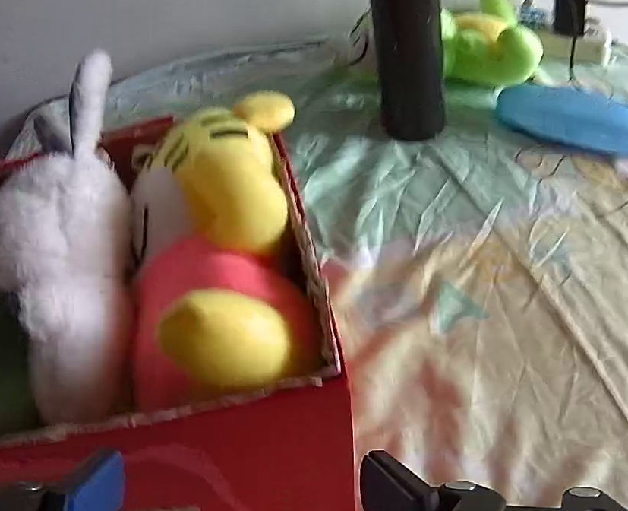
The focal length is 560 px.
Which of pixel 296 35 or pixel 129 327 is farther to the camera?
pixel 296 35

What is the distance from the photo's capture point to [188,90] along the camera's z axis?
0.621 metres

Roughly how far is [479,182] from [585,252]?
10.8cm

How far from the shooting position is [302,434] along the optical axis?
19.0 cm

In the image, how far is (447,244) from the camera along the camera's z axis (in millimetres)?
403

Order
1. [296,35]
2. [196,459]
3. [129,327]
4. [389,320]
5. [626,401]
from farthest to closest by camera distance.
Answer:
1. [296,35]
2. [389,320]
3. [626,401]
4. [129,327]
5. [196,459]

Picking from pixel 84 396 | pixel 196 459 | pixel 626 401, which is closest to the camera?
pixel 196 459

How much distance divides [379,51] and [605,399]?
0.328m

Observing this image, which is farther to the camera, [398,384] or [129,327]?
[398,384]

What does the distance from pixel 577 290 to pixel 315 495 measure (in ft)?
0.788

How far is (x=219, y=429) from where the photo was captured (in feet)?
0.584

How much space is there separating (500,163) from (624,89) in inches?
9.40

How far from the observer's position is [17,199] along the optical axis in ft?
0.692

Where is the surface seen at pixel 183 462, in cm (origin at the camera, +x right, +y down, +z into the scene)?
(-4.6, 7.3, 18.8)

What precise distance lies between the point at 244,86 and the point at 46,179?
42.3cm

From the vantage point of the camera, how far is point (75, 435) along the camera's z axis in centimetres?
16.7

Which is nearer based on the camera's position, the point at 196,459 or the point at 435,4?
the point at 196,459

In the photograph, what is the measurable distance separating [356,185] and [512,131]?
17.0cm

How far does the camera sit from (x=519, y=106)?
500mm

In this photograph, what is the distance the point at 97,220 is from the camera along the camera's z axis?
0.743 ft

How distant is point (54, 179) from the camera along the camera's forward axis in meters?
0.218

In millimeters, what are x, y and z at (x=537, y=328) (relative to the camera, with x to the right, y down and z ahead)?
(144, 44, 343)

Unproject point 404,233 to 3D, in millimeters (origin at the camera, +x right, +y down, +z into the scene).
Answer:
(67, -17, 417)
